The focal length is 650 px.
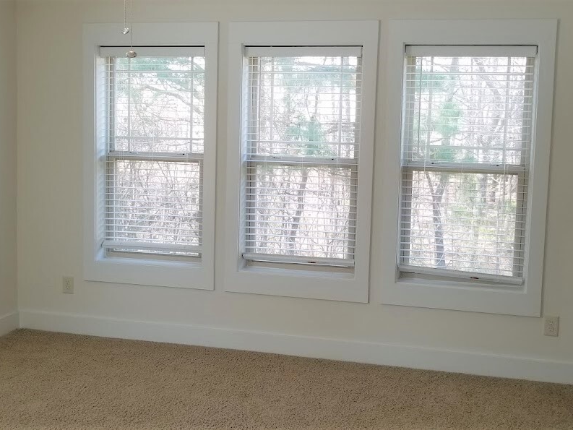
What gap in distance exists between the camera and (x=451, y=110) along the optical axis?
3678 millimetres

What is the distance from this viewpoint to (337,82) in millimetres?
3822

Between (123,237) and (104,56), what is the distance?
46.0 inches

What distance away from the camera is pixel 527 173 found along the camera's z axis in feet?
11.9

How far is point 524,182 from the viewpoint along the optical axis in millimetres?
3658

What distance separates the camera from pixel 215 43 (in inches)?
154

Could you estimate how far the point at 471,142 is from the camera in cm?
368

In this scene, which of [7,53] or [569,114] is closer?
[569,114]

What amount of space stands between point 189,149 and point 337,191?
97cm

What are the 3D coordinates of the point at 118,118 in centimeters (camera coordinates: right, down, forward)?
(-109, -63, 418)

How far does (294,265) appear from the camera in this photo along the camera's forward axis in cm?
405

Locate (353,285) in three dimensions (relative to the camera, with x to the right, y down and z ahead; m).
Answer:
(0.40, 0.42, 3.86)

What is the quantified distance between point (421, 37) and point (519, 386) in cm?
202

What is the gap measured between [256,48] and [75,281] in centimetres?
193

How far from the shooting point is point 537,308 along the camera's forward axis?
3.62m

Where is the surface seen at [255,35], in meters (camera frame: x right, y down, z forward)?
(-0.18, -1.07, 3.85)

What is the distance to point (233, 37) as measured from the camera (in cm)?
388

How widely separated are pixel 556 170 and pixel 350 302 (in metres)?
1.39

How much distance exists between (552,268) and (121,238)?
2650 mm
